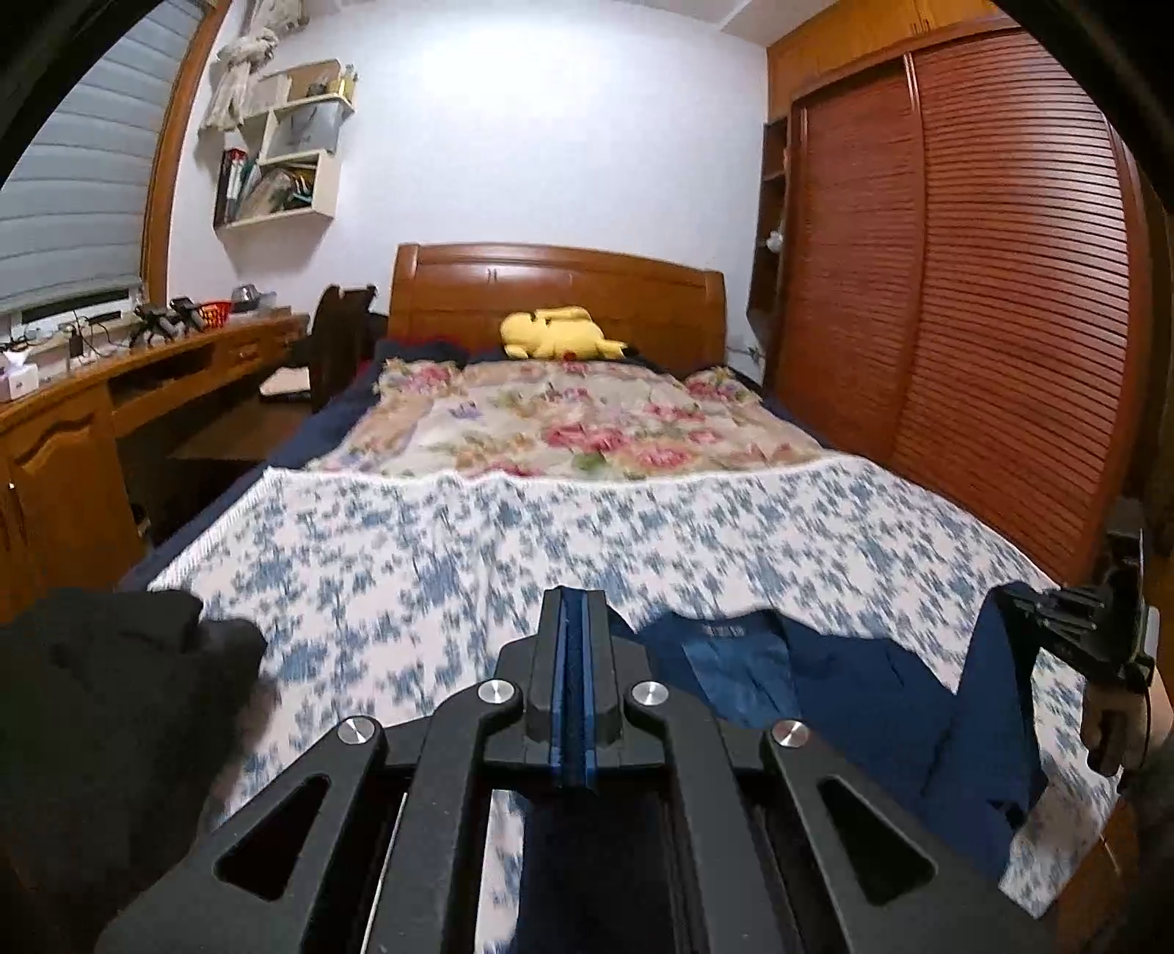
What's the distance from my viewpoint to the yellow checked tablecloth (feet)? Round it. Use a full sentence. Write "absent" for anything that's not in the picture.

absent

